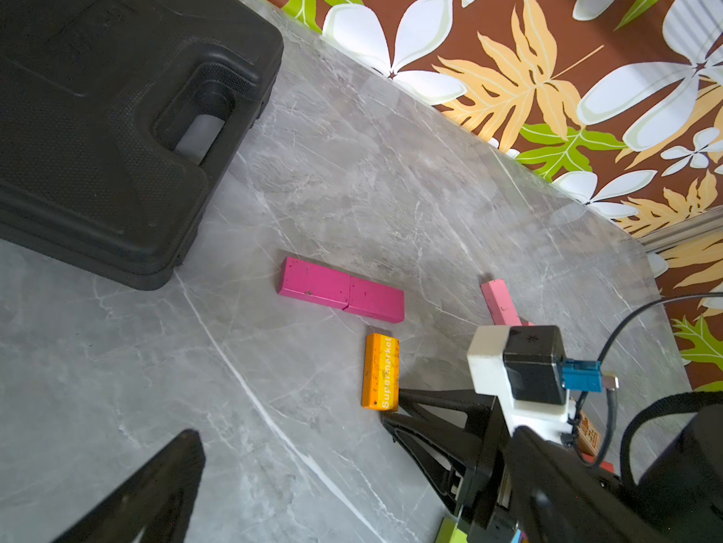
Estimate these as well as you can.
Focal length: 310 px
Question: Kindly provide the distance between the wooden block @ 587,432 and the surface at 551,174.
Answer: My estimate is 443 millimetres.

Question: What distance separates the wooden block @ 587,432 from the camera?
Answer: About 379 millimetres from the camera.

Question: depth of the surface at 596,307
Answer: Its depth is about 522 millimetres.

Question: Estimate depth: the surface at 256,401.
Answer: 224 millimetres, roughly.

Question: how far past the surface at 551,174 is the surface at 666,267, depth-wise
Answer: That's about 120 millimetres.

Question: i need the depth for the surface at 293,302
Answer: About 263 millimetres.

